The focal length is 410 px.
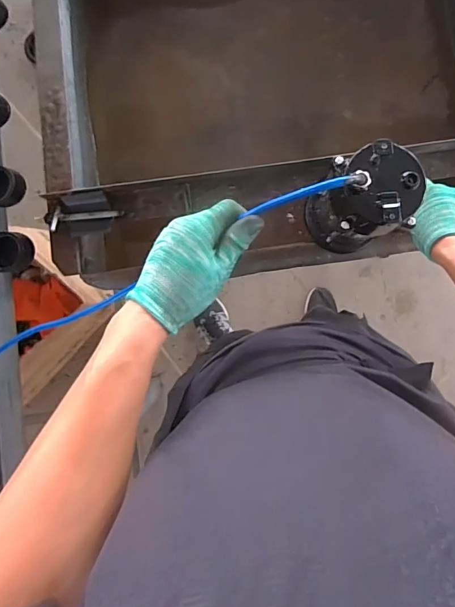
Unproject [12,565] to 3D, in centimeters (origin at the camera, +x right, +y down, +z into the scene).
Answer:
(-14.1, 17.0, 35.3)

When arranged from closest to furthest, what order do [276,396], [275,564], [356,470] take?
[275,564] → [356,470] → [276,396]

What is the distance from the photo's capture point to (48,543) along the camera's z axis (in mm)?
359

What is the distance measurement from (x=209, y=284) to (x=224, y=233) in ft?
0.168

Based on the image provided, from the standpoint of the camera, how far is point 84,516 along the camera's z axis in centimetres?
37.5

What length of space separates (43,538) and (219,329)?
1.054 meters

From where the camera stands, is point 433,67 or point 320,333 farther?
point 433,67

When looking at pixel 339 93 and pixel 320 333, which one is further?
pixel 339 93

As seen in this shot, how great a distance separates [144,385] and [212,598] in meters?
0.193

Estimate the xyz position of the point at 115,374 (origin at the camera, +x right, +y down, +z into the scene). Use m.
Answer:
(-0.087, 0.051, 0.374)

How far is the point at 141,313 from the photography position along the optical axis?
0.382 m

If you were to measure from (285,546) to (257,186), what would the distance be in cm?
48.8

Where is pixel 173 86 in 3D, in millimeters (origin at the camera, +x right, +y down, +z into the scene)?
(-101, -412, 726)

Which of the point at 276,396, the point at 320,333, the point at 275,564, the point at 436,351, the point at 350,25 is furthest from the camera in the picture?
the point at 436,351

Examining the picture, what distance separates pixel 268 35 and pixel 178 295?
59.1cm

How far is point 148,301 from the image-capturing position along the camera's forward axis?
0.385m

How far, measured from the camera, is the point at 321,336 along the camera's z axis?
47.8 cm

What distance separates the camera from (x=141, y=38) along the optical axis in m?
0.774

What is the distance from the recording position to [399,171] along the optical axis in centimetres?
37.1

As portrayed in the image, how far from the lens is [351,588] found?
216 mm

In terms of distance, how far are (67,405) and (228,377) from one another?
15.2 cm

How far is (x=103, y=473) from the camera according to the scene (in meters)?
0.383
